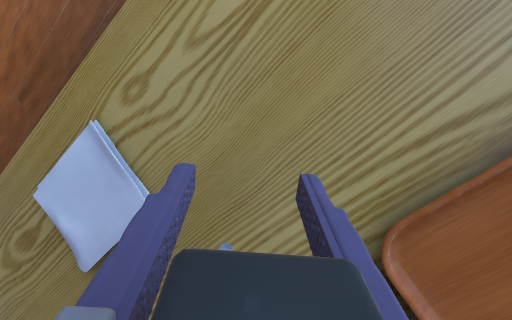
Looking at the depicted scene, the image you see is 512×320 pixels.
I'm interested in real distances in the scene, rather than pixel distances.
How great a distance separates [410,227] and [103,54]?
0.985ft

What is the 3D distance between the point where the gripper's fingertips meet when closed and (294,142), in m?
0.071

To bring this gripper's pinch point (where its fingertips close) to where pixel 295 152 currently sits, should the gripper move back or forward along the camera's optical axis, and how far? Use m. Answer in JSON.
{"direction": "forward", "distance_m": 0.057}

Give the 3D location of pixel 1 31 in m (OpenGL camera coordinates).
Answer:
(-1.245, 0.628, -1.446)

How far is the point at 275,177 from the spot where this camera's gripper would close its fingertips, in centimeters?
6.7

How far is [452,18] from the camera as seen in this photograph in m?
0.185

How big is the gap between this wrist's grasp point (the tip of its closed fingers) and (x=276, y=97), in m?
0.087

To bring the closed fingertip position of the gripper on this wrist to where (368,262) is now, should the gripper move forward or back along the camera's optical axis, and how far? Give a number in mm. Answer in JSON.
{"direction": "back", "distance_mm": 68}

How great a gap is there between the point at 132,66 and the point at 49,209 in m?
0.180

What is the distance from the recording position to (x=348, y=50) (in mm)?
207

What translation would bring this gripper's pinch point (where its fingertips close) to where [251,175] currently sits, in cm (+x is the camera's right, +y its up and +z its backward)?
(0.2, 0.0, -7.0)

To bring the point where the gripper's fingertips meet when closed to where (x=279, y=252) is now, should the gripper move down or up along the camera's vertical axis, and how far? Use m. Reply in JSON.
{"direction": "down", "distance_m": 0.061}

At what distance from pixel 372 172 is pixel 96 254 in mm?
269

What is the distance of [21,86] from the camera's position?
142.4 cm

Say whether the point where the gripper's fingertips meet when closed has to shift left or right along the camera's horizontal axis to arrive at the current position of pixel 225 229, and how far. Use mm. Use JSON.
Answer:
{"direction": "left", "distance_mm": 21}

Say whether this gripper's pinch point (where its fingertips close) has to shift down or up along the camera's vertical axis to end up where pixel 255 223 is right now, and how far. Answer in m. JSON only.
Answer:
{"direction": "down", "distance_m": 0.039}

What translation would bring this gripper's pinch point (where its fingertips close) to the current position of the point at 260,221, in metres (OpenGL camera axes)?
(0.009, -0.037, -0.070)

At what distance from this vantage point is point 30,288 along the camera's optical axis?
0.343m

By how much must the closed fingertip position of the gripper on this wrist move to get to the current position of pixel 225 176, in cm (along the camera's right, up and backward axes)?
(-2.0, -0.1, -7.8)

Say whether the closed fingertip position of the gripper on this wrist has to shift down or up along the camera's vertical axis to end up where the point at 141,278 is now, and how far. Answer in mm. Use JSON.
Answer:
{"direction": "down", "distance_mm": 21}
